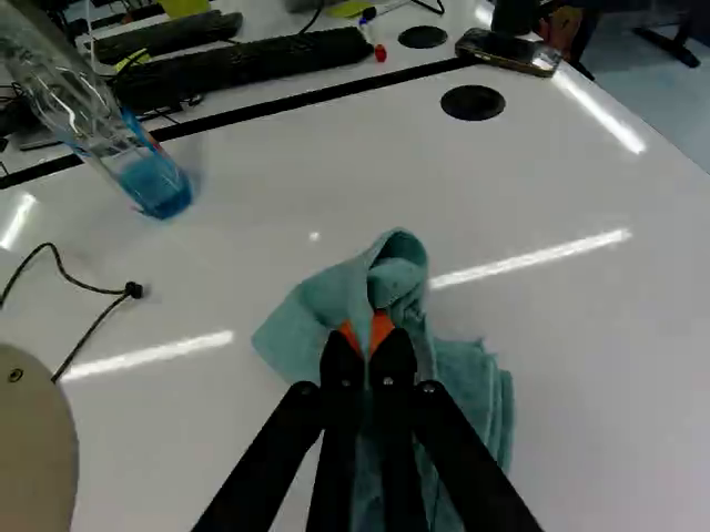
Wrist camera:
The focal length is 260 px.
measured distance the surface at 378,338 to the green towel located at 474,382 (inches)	4.1
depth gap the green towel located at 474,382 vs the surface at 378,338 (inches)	2.2
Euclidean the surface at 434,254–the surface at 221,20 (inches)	29.1
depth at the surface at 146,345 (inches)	9.6
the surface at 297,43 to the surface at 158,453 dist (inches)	23.6
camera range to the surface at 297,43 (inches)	17.9
